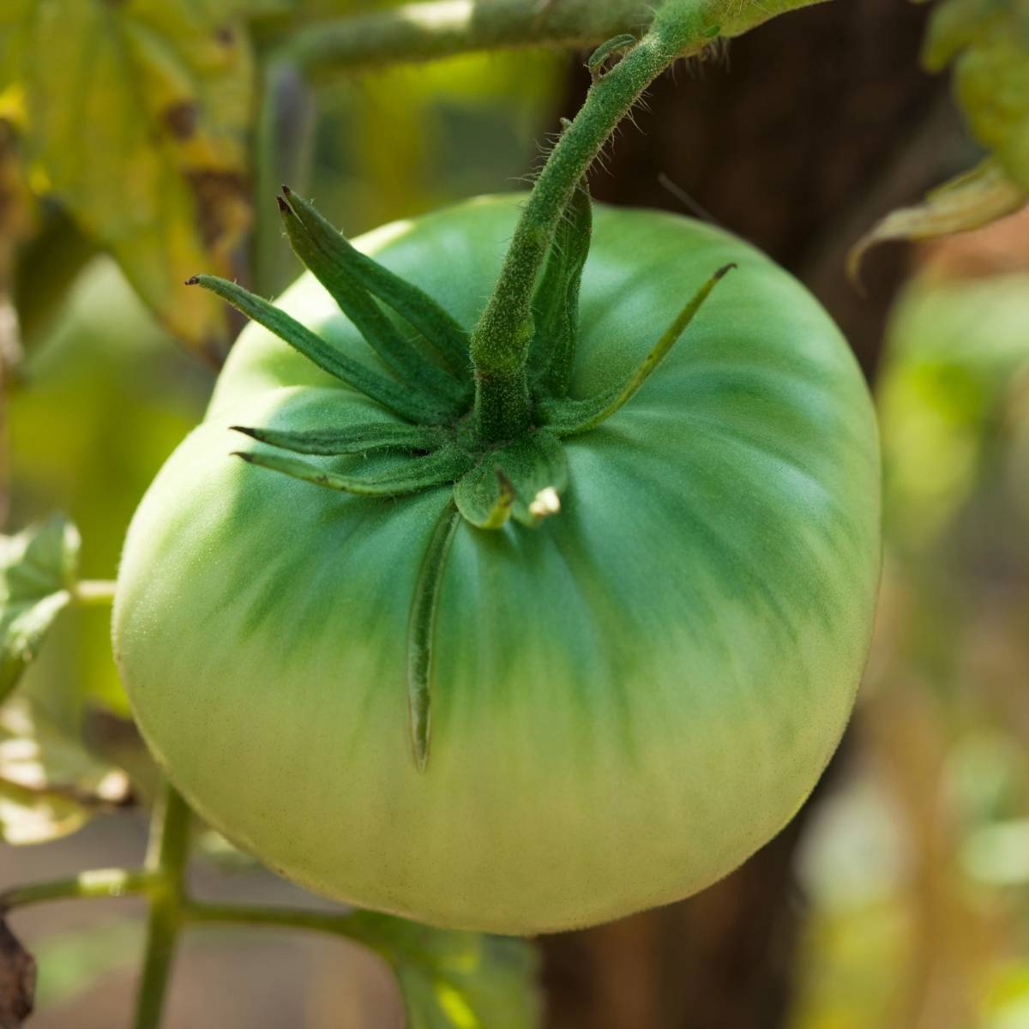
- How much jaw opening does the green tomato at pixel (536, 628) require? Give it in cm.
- ~9.1 cm.
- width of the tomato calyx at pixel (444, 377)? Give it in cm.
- ~5.4 cm.
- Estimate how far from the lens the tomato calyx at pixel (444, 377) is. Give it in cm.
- ~26.4 cm.
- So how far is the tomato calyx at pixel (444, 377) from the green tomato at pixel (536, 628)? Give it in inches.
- ~1.7 in.
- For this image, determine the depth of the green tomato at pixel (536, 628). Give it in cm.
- ~23.7 cm.
